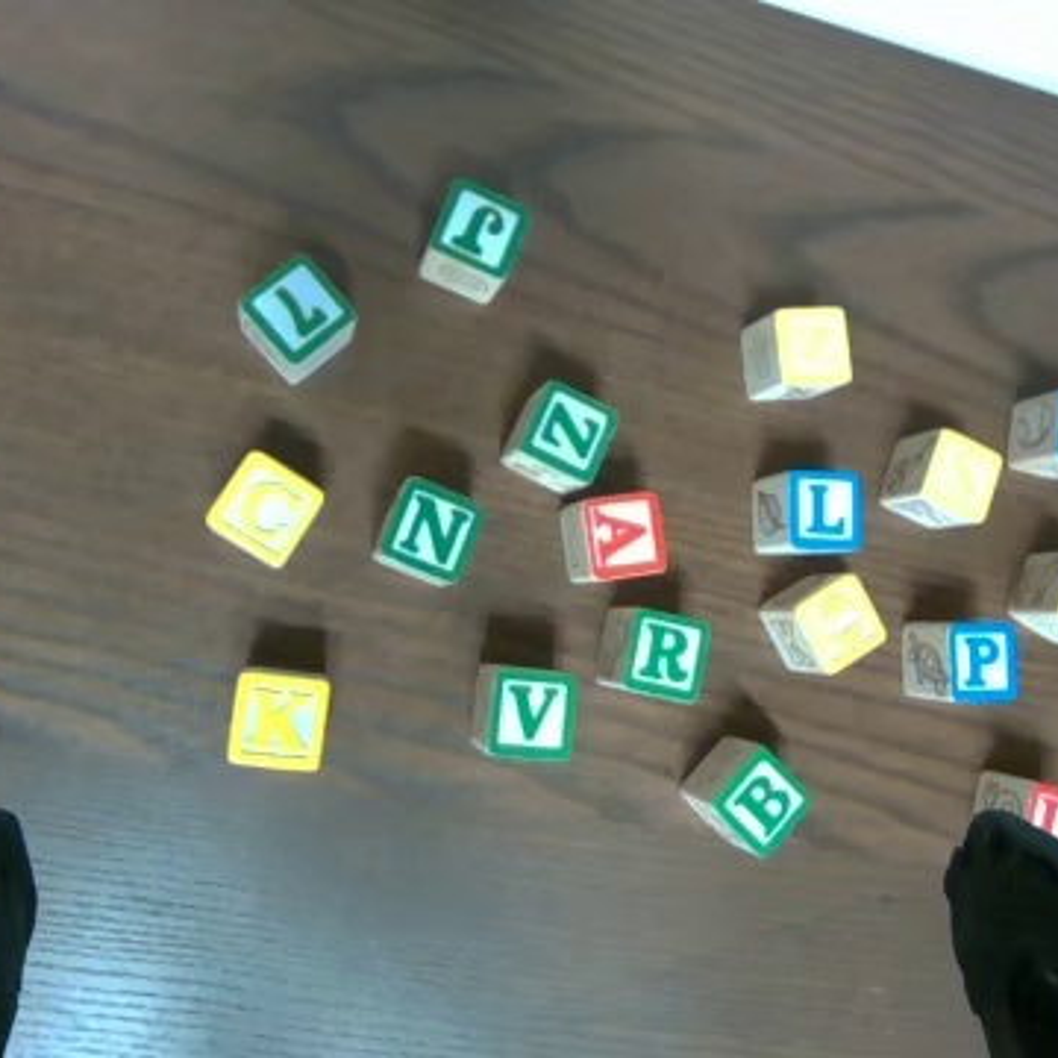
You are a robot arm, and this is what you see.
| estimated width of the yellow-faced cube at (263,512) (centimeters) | 3 |
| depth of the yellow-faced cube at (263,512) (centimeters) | 32 |
